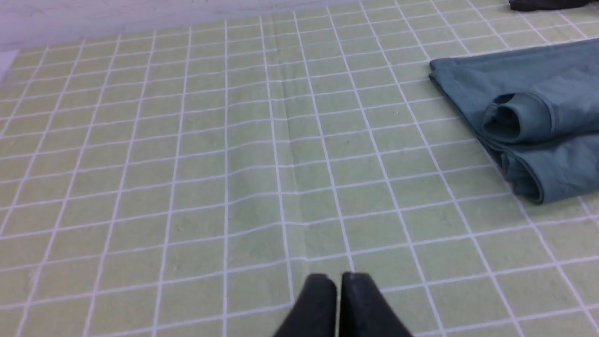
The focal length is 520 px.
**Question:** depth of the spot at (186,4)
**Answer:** Close to 73.7 centimetres.

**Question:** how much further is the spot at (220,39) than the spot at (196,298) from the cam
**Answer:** 31.5 centimetres, approximately.

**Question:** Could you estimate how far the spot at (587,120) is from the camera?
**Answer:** Approximately 41.4 centimetres.

